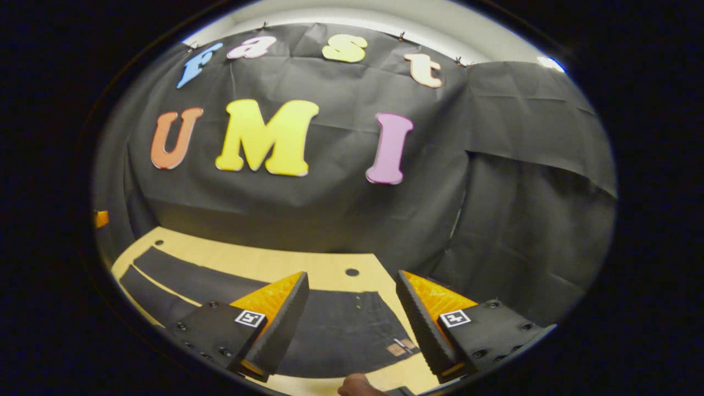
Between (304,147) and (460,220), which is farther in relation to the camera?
(460,220)

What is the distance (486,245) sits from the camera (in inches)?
24.91

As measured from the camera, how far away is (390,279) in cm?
58.3

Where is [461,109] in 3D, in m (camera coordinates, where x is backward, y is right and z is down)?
(-0.691, 0.576, -0.562)

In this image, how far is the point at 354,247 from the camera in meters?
0.707

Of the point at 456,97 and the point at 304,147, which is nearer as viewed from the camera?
the point at 304,147

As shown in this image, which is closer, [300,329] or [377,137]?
[300,329]

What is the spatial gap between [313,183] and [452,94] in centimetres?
88.7

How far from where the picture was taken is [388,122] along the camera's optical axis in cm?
59.3

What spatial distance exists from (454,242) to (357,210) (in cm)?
54.0

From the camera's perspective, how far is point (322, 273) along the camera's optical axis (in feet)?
1.921

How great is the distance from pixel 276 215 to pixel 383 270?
1.508ft

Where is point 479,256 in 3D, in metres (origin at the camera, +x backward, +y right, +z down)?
(-0.650, 0.604, 0.293)

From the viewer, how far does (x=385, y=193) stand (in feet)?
2.143

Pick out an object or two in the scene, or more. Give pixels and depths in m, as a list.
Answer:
- light wooden bench (264,264): 0.563 m

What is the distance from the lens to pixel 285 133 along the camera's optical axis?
48.9 centimetres

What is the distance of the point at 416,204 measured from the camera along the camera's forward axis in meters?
0.718

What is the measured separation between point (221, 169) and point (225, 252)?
0.380 meters
